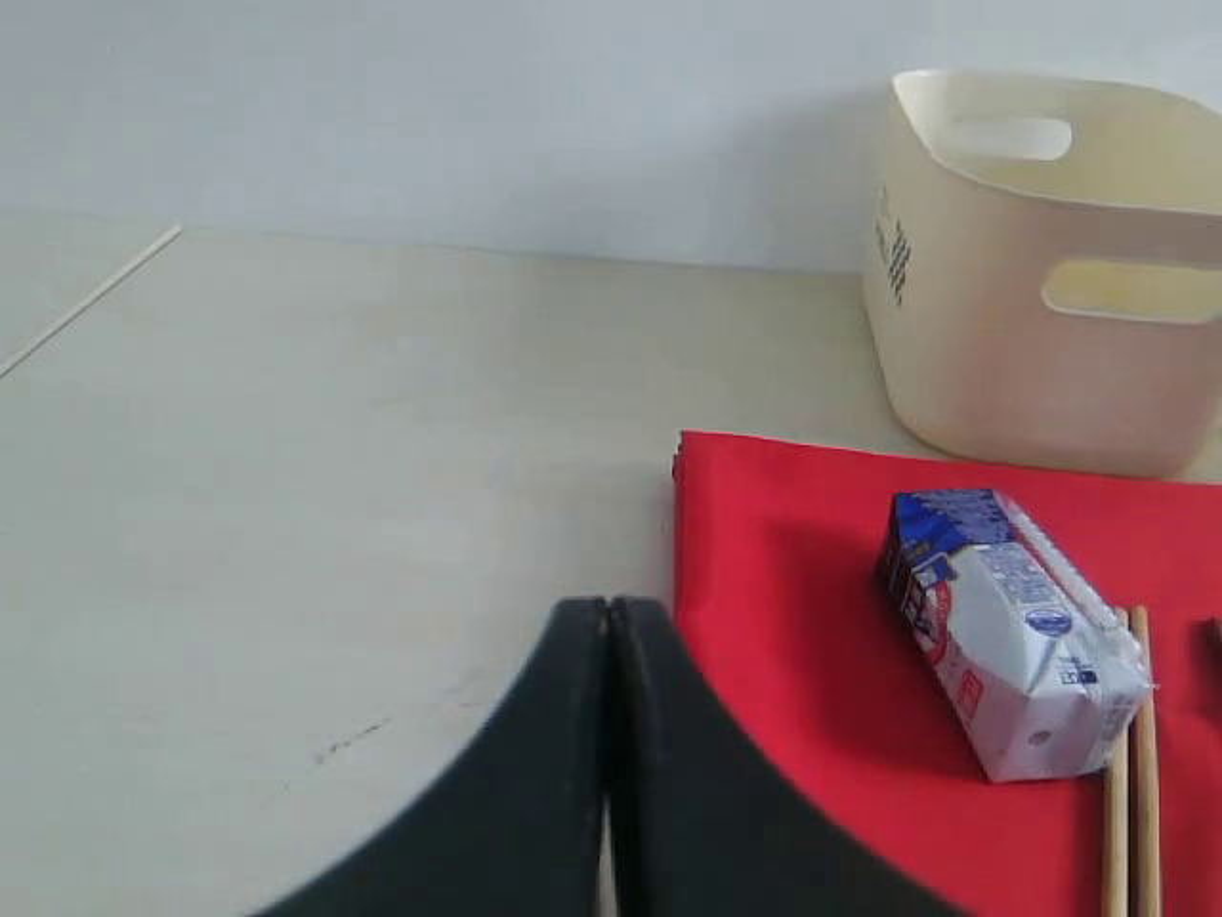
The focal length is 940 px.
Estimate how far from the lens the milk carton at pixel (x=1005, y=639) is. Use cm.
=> About 31.2 cm
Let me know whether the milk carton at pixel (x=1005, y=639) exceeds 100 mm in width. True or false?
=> False
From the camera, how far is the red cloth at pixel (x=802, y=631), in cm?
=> About 36.8 cm
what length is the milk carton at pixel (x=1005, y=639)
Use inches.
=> About 4.3 in
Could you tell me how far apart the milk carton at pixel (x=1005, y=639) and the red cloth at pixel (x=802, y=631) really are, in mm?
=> About 79 mm
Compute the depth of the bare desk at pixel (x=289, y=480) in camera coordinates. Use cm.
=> About 45.2 cm
